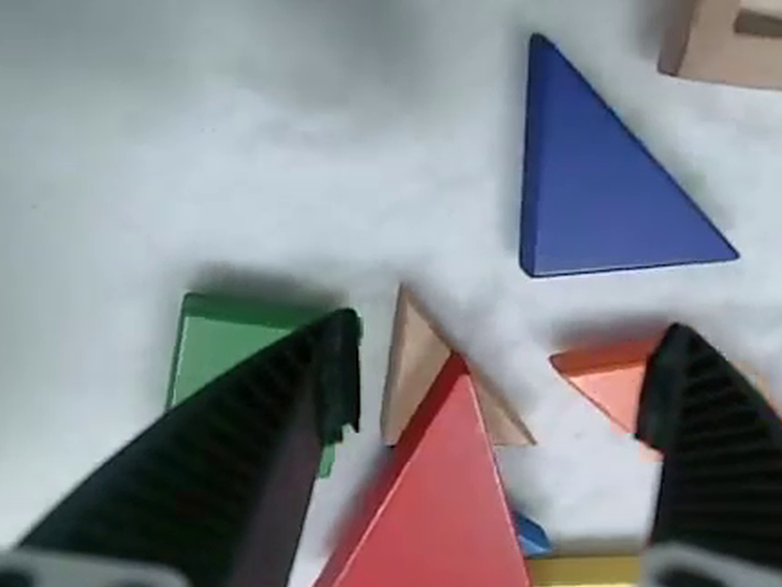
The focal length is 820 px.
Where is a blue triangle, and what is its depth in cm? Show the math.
Pixel: (605, 209)
Edge pixels: (520, 248), (639, 142)
Span in the image = √((639 − 520)² + (248 − 142)²) = 159 px
Real span ≈ 3.6 cm
Depth = focal length × real span ÷ span in the image = 820 × 3.6 ÷ 159 = 18.6 cm
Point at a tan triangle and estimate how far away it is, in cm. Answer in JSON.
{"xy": [420, 350], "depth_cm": 18.6}
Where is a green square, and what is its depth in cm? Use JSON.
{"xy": [223, 328], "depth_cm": 16.6}
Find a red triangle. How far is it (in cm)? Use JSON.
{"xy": [424, 562], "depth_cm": 19.5}
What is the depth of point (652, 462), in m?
0.222
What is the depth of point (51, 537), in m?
0.081
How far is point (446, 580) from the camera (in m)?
0.199
